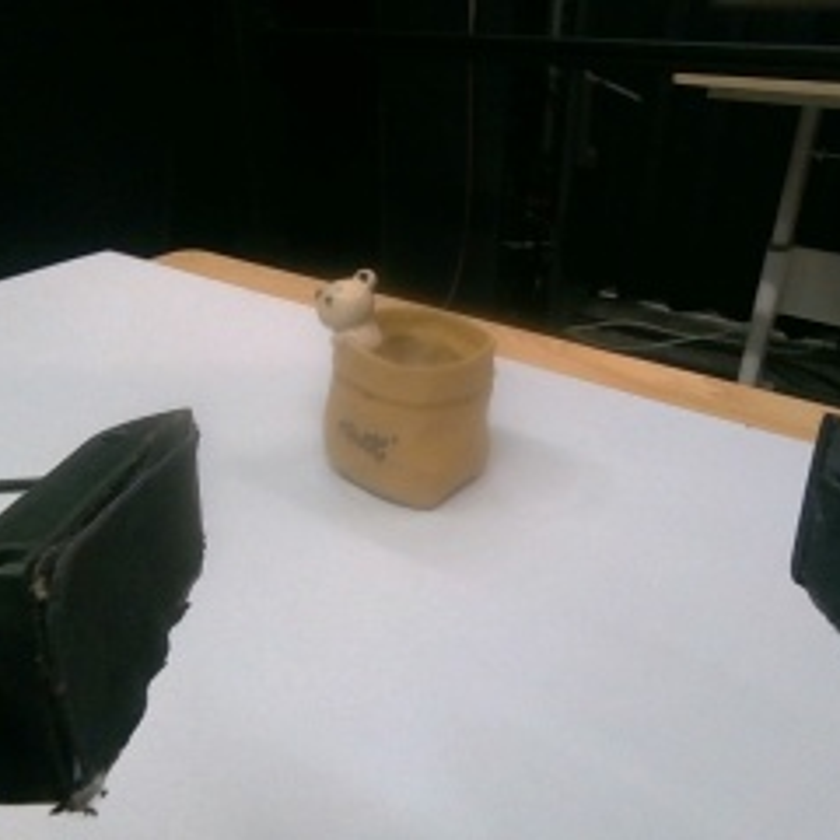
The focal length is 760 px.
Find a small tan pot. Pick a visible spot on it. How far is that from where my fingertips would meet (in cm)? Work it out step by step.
Where the fingertips would meet: at (481, 478), depth: about 11.2 cm
Small tan pot: at (411, 386), depth: about 33.6 cm
Forward = object depth - fingertip depth = 33.6 - 11.2 = 22.4 cm
Right of the fingertips: about -1.3 cm
Down from the fingertips: about -2.4 cm
Total distance = sqrt(forward^2 + right^2 + down^2) = sqrt(22.4^2 + (-1.3)^2 + (-2.4)^2) = 22.6 cm
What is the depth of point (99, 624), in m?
0.071
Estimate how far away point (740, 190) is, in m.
2.023
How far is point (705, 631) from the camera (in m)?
0.299
